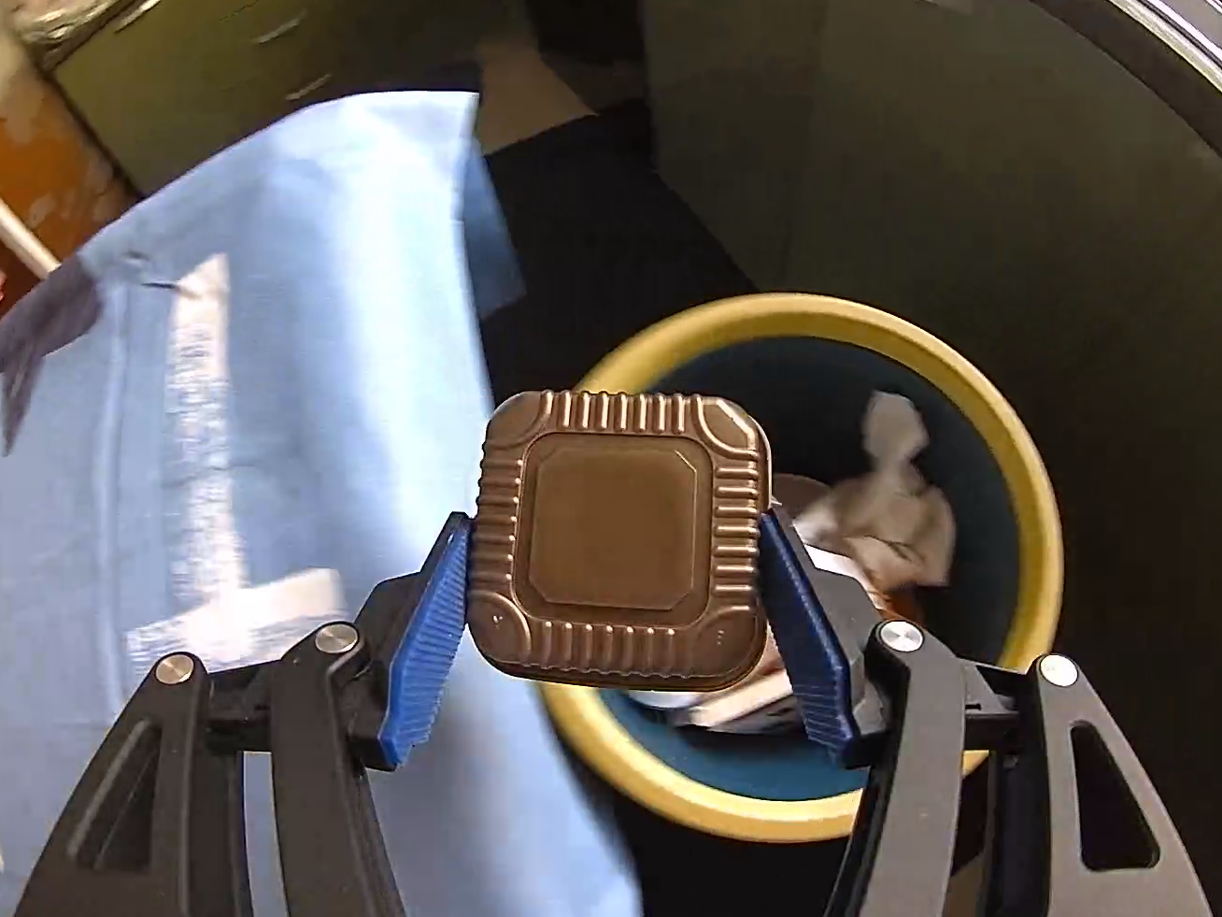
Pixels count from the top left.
Would the bin at column 1040, row 518 mostly fit inside a crop of the image's right half? yes
Measured horizontally, which side edge of the photo is a shorter distance from the bin at column 1040, row 518: right or left? right
